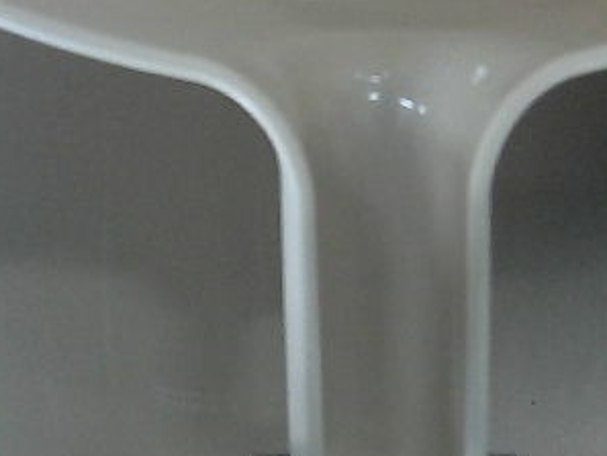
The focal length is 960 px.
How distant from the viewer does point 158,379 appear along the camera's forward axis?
220 mm

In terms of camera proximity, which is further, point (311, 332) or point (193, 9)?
point (193, 9)

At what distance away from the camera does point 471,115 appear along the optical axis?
0.15 metres

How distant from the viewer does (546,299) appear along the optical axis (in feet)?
0.72

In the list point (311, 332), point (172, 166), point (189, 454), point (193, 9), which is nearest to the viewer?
point (311, 332)

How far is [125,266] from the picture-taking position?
0.692 ft

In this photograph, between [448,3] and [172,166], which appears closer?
[448,3]

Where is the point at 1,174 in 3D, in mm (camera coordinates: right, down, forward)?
(-64, -11, 203)

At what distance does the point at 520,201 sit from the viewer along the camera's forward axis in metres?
0.21

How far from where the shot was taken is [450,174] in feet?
0.48

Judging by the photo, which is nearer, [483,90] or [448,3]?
[483,90]

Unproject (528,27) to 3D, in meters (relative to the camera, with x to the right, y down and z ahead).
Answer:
(0.037, -0.033, 0.158)

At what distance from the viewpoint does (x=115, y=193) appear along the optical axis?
0.21m

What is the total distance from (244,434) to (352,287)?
89 mm

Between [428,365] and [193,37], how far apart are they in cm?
6.4

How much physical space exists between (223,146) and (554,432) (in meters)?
0.11

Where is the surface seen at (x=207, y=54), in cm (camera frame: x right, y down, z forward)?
(-1.4, -2.6, 14.5)

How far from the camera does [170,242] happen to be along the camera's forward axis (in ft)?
0.69

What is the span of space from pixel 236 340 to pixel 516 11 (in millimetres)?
96

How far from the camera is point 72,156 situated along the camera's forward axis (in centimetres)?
20.2

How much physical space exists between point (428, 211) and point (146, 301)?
0.285ft

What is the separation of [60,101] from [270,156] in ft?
0.15

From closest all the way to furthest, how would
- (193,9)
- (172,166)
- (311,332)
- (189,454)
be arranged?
(311,332), (193,9), (172,166), (189,454)
